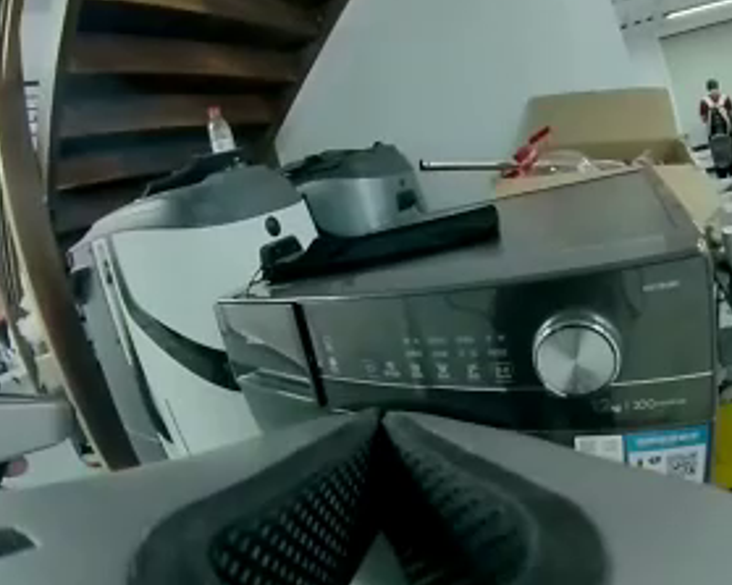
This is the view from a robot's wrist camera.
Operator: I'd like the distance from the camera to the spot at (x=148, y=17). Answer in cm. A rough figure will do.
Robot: 119 cm
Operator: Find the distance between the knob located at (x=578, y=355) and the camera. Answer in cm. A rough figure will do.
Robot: 30 cm
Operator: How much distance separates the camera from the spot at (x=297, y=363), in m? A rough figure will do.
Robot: 0.50 m
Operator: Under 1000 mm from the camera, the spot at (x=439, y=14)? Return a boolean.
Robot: false
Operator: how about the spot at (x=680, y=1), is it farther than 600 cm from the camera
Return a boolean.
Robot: false
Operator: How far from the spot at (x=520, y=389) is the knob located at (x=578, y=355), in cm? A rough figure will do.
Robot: 7 cm
